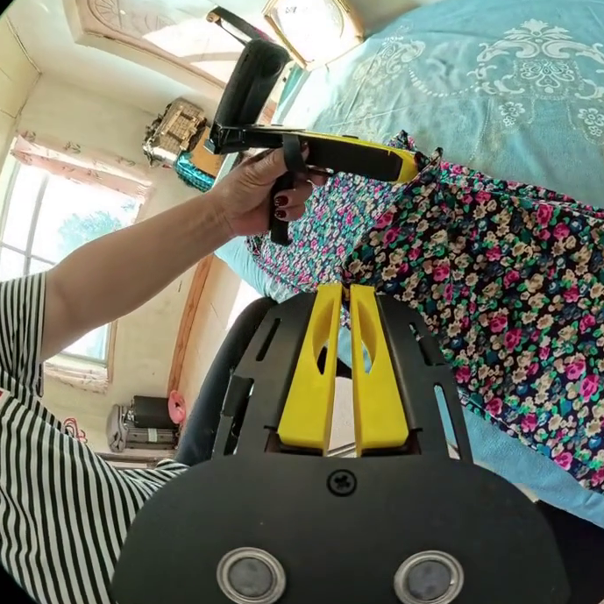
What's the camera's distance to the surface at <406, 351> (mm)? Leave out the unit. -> 79
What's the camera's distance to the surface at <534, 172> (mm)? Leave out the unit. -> 161
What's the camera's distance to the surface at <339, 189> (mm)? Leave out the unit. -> 410
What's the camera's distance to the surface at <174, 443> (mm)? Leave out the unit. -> 2986
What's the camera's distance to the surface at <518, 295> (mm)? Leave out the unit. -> 153
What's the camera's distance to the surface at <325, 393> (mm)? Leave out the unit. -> 70
